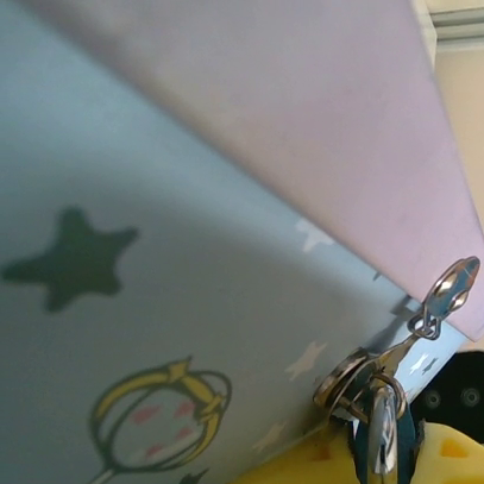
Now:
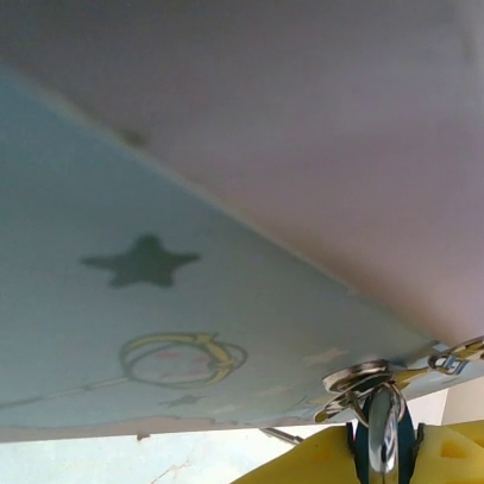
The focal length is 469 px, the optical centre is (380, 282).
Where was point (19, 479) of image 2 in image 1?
out of view
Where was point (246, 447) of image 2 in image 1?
out of view
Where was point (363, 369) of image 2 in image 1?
moved
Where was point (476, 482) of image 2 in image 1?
on the gripper
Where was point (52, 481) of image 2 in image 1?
out of view
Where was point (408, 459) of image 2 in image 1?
on the gripper
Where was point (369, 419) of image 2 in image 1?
on the gripper
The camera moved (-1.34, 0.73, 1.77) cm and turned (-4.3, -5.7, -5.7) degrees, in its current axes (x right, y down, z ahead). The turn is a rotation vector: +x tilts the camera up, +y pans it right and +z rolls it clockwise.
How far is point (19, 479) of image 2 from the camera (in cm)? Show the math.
In image 1: out of view, so can't triangulate
Depth: about 13.5 cm
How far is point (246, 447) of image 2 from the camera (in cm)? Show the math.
In image 1: out of view, so can't triangulate
Depth: about 23.2 cm
